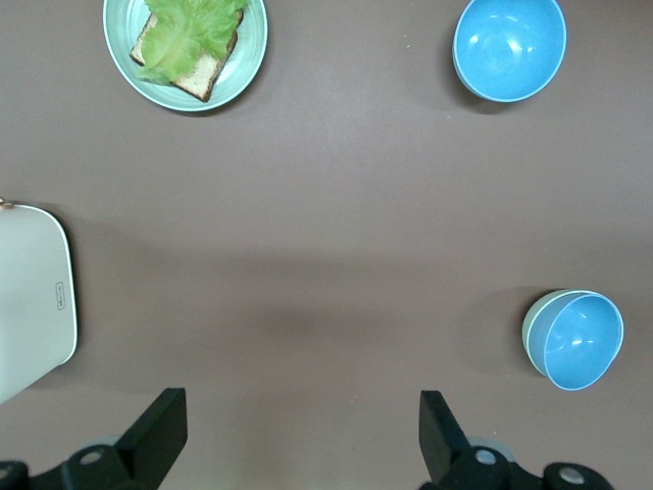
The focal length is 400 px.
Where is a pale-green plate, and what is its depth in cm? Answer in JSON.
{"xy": [126, 15], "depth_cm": 49.2}
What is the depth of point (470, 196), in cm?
55.3
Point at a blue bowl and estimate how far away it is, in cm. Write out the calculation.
Position in the image: (508, 41)
Edges: (453, 51), (564, 51)
Apparent span = 564 - 453 = 111 px
Physical span: about 13.3 cm
Distance from the camera = focal length * physical span / apparent span = 400 * 13.3 / 111 = 47.9 cm
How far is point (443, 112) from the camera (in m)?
0.531
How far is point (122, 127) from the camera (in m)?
0.525
